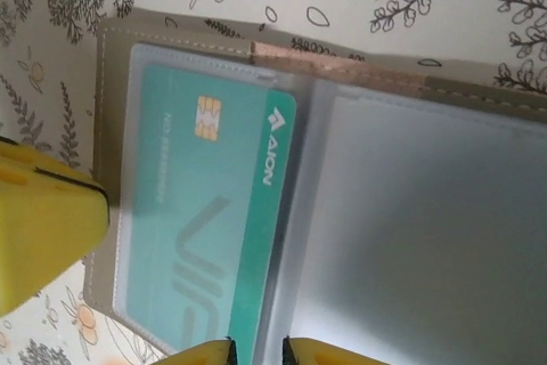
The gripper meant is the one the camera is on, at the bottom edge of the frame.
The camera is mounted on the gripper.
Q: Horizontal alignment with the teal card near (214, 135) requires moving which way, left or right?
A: left
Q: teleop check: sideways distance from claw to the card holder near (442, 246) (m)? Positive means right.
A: +0.037
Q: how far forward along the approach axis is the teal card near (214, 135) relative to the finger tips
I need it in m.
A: 0.043
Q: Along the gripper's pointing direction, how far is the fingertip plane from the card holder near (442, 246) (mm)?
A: 7
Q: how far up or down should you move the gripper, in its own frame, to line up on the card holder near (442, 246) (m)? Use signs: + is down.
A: -0.023
